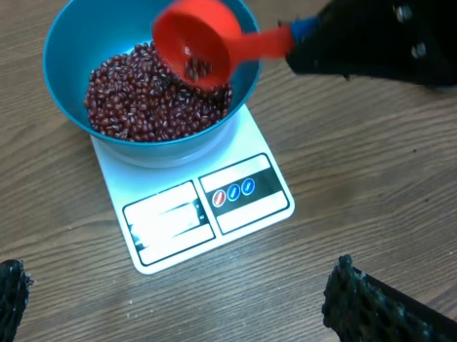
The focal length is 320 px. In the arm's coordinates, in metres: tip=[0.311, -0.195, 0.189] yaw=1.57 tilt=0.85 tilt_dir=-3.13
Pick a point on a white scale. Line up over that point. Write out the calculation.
White scale: pixel (200, 210)
Where the gripper would land: (183, 291)
Gap right in the image ≈ 0.015 m
Gap up in the image ≈ 0.066 m
Image right, in the arm's axes = (cos(yaw), sin(yaw)) = (cos(1.57), sin(1.57)) = (0.001, 1.000)
Image up, in the arm's axes = (-sin(yaw), cos(yaw)) = (-1.000, 0.001)
Move = gap right * image right + gap up * image up = 0.015 * (0.001, 1.000) + 0.066 * (-1.000, 0.001) = (-0.066, 0.015) m
New position = tip + move = (0.311, -0.195) + (-0.066, 0.015) = (0.245, -0.180) m
Distance to move = sqrt((-0.066)^2 + 0.015^2) = 0.068 m
Already lined up (within 0.02 m)? 0.068 >= 0.02, so no
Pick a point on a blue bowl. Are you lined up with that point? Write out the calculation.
Blue bowl: pixel (59, 79)
Where the gripper would land: (183, 291)
Gap right in the image ≈ -0.098 m
Gap up in the image ≈ 0.153 m
Image right, in the arm's axes = (cos(yaw), sin(yaw)) = (cos(1.57), sin(1.57)) = (0.001, 1.000)
Image up, in the arm's axes = (-sin(yaw), cos(yaw)) = (-1.000, 0.001)
Move = gap right * image right + gap up * image up = -0.098 * (0.001, 1.000) + 0.153 * (-1.000, 0.001) = (-0.153, -0.098) m
New position = tip + move = (0.311, -0.195) + (-0.153, -0.098) = (0.158, -0.293) m
Distance to move = sqrt((-0.153)^2 + (-0.098)^2) = 0.182 m
Lined up (within 0.02 m)? 0.182 >= 0.02, so no
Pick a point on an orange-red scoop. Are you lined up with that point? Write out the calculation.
Orange-red scoop: pixel (195, 40)
Where the gripper would land: (183, 291)
Gap right in the image ≈ 0.008 m
Gap up in the image ≈ 0.167 m
Image right, in the arm's axes = (cos(yaw), sin(yaw)) = (cos(1.57), sin(1.57)) = (0.001, 1.000)
Image up, in the arm's axes = (-sin(yaw), cos(yaw)) = (-1.000, 0.001)
Move = gap right * image right + gap up * image up = 0.008 * (0.001, 1.000) + 0.167 * (-1.000, 0.001) = (-0.167, 0.008) m
New position = tip + move = (0.311, -0.195) + (-0.167, 0.008) = (0.144, -0.187) m
Distance to move = sqrt((-0.167)^2 + 0.008^2) = 0.167 m
Lined up (within 0.02 m)? 0.167 >= 0.02, so no
